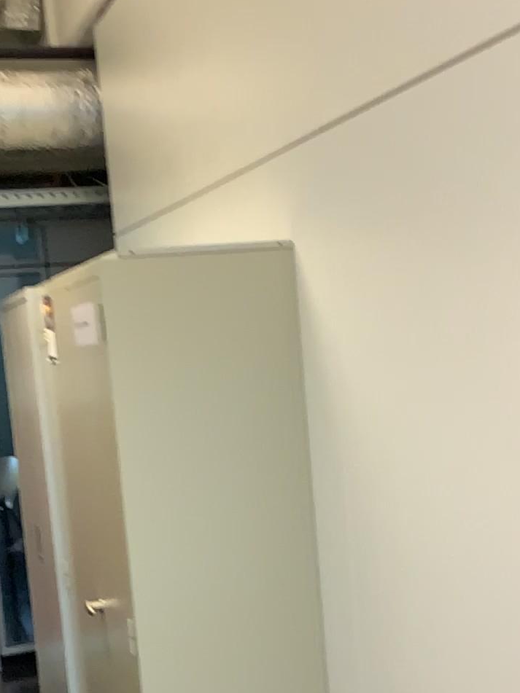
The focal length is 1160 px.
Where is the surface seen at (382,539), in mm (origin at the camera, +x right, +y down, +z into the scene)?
(278, 438, 2610)

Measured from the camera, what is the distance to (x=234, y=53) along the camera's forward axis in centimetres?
328

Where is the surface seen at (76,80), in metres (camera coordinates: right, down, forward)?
(-0.78, -1.11, 5.04)

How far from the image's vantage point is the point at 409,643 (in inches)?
98.9

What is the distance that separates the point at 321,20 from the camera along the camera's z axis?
2689 millimetres

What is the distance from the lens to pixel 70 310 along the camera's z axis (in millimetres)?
3397

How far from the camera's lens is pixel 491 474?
213 cm

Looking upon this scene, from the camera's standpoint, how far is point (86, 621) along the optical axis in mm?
3269

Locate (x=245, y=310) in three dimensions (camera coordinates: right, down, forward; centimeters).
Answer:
(-4, -9, 295)

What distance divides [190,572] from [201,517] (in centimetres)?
14

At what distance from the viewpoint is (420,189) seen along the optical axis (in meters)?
2.32

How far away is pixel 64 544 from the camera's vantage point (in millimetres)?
3690

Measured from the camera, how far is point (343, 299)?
2.71m
